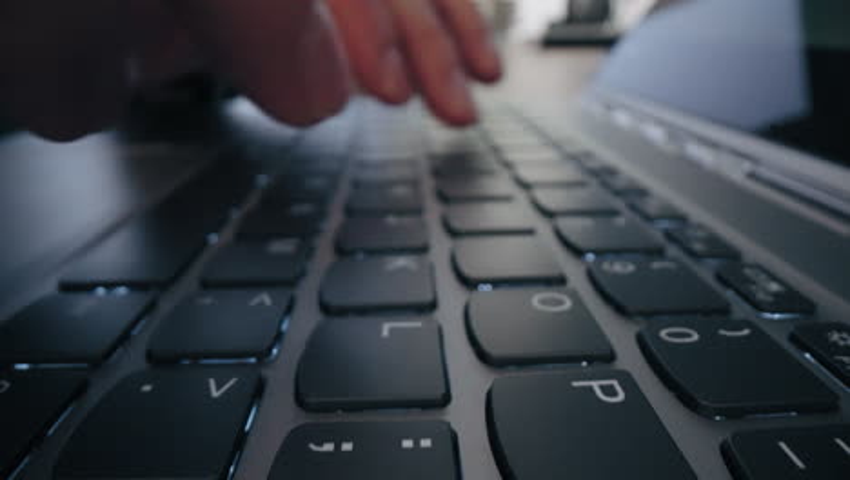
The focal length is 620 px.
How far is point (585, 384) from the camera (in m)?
0.053
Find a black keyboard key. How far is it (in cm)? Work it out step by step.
Position in the image: (731, 368)
Edges: (638, 339), (836, 400)
Apparent span = sqrt((836 - 638)^2 + (400 - 339)^2) = 207 px
Real span ≈ 1.8 cm
Depth = focal length * real span / apparent span = 620 * 1.8 / 207 = 5.4 cm
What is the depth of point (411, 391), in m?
0.051
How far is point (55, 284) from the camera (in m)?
0.070
